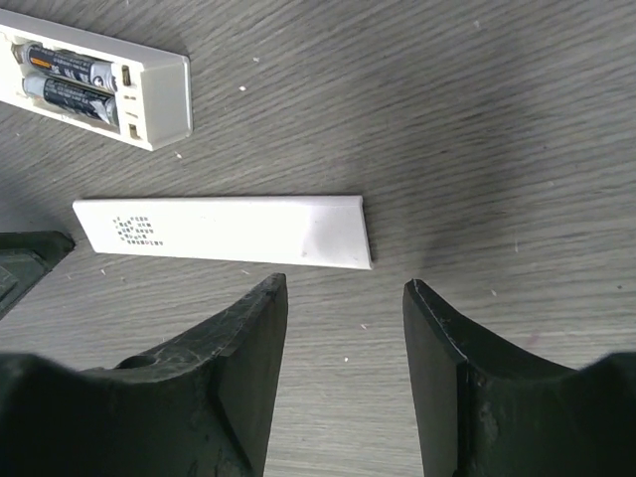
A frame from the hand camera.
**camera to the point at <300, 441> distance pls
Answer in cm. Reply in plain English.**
The point at <300, 441> is at a depth of 23.9 centimetres.

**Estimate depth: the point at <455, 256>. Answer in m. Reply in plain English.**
The z-distance from the camera to the point at <455, 256> is 0.143 metres.

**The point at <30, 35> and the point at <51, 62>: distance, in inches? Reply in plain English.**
Straight-line distance, the point at <30, 35> to the point at <51, 62>: 0.4 inches.

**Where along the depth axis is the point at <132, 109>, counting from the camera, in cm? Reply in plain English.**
The point at <132, 109> is at a depth of 14.6 centimetres.

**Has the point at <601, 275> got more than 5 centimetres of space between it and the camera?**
Yep.

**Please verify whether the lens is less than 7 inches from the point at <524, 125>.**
Yep.

